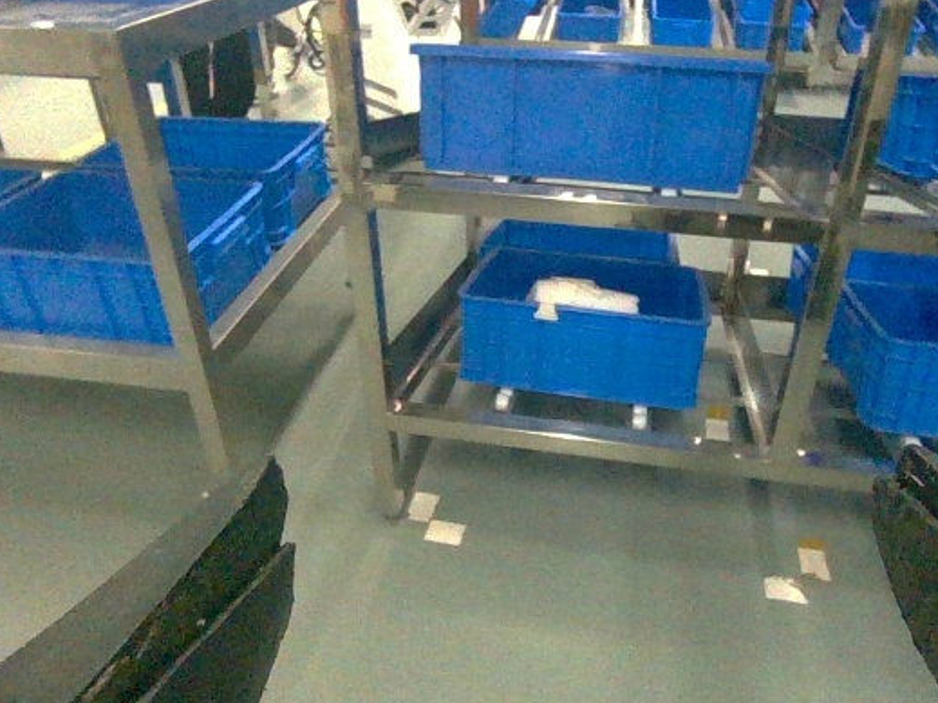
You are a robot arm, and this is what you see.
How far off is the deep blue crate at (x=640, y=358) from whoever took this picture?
121.5 cm

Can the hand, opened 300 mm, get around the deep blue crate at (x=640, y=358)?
nope

